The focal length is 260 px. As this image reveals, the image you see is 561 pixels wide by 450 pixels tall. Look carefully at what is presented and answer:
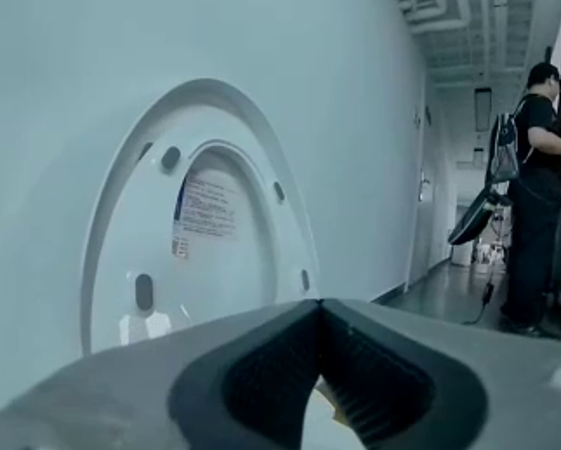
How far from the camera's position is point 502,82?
6.630 ft

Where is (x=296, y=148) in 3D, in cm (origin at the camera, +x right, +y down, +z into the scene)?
(4.3, -21.8, 72.8)

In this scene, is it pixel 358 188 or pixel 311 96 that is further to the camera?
pixel 358 188

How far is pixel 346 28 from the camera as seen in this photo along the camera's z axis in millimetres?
865

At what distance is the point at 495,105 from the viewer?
2.463 metres

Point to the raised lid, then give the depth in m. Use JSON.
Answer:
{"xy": [204, 221], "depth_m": 0.437}

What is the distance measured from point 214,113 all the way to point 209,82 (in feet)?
0.194

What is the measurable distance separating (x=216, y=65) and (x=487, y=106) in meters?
3.496

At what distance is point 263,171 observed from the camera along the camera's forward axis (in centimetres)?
48.8

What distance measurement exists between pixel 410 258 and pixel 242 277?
6.500 feet

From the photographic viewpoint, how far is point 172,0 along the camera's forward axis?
0.370m

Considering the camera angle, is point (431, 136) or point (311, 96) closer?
point (311, 96)

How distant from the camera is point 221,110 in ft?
1.552

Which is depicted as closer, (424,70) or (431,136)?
(424,70)

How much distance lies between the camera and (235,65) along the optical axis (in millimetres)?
514

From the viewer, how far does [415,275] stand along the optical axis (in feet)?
7.780

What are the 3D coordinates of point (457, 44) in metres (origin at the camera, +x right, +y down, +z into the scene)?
(1.661, -1.636, 1.737)

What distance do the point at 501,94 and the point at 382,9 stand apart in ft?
7.666

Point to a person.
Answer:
(539, 204)
